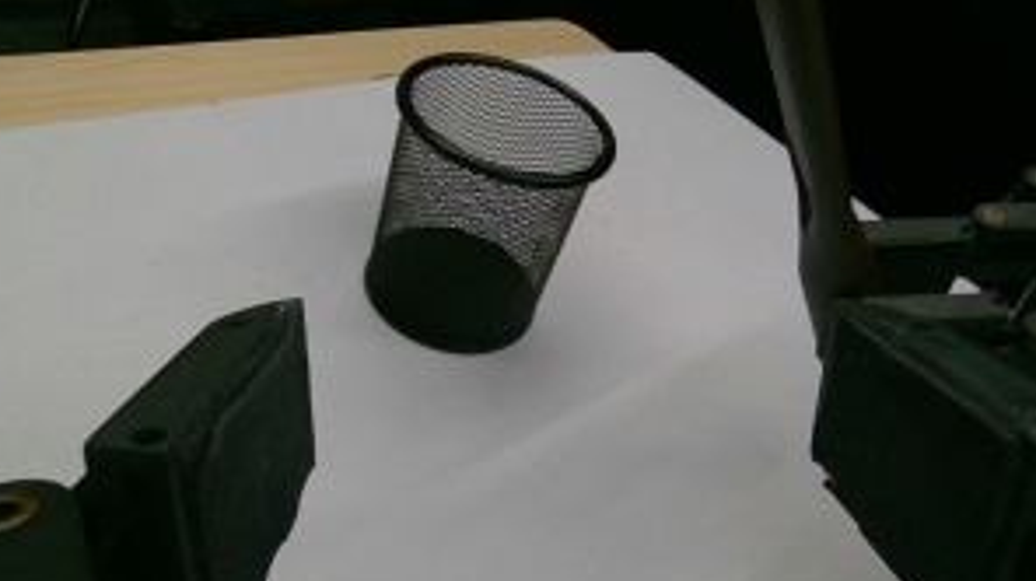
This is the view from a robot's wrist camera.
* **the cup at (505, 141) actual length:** 5.1 inches
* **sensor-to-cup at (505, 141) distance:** 13.7 inches
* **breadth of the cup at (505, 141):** 3.0 inches
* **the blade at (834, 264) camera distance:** 7.1 inches
